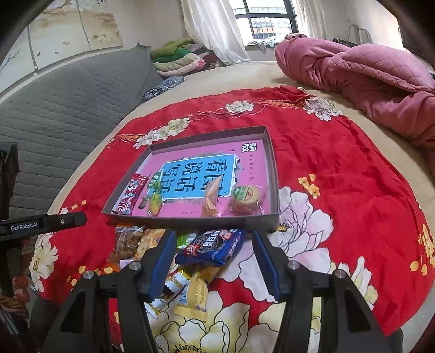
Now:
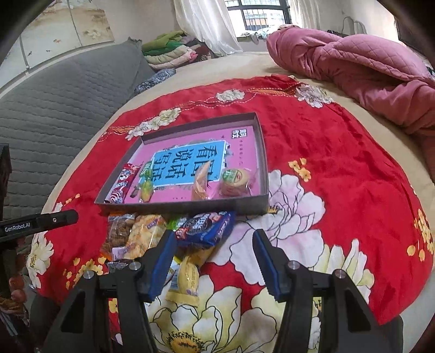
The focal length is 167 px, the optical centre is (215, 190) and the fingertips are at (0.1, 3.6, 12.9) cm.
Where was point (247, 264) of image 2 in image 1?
[255, 281]
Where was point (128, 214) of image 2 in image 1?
[136, 226]
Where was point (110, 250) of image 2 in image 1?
[118, 261]
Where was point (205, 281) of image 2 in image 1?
[214, 297]
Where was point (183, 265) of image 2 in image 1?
[193, 282]
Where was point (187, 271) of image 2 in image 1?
[197, 287]
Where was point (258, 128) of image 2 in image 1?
[268, 142]
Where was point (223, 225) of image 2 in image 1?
[234, 243]
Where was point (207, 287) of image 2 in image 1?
[215, 303]
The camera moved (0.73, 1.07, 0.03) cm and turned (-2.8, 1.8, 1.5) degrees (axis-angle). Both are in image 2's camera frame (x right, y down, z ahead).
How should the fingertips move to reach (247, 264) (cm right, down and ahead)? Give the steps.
In image 1: (255, 281)
Lens distortion: too large to triangulate
Depth by eye ≈ 16.3 cm
Right of the camera ≈ 3.3 cm
Down from the camera ≈ 7.9 cm
From the fingertips = (right, down, depth) - fingertips = (3.3, 7.9, 16.3) - (0.1, 3.6, 12.9) = (3.2, 4.3, 3.4) cm
Between the fingers? no
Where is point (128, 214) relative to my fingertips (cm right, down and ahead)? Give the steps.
In image 1: (136, 226)
Lens distortion: too large to triangulate
Depth by eye ≈ 24.2 cm
Right of the camera ≈ -14.2 cm
Down from the camera ≈ 3.9 cm
From the fingertips = (right, down, depth) - fingertips = (-14.2, 3.9, 24.2) - (0.1, 3.6, 12.9) = (-14.3, 0.3, 11.3) cm
Between the fingers? no
